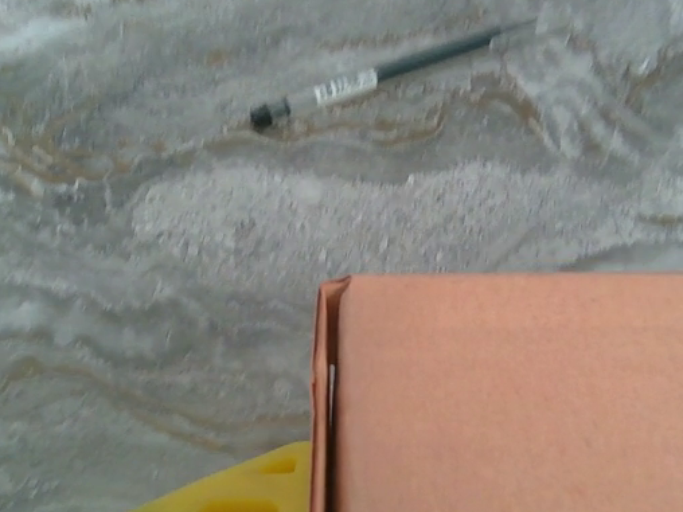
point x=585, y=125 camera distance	221 mm
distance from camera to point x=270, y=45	226 mm
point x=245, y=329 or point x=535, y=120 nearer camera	point x=245, y=329
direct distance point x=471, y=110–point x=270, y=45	89 mm
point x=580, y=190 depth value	209 mm
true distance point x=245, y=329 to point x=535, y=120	145 mm
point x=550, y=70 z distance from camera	232 mm
